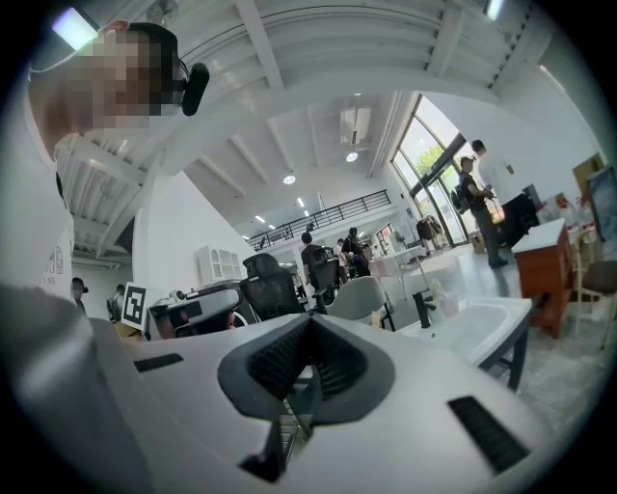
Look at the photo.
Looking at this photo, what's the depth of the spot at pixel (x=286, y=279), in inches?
38.4 in.
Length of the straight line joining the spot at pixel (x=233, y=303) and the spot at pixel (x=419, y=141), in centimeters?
619.0 cm.
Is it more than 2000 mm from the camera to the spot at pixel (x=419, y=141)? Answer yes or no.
Yes.
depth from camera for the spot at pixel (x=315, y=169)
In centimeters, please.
714.1 cm.
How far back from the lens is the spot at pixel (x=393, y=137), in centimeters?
426.0 cm.
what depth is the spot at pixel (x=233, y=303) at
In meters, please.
0.163 m.
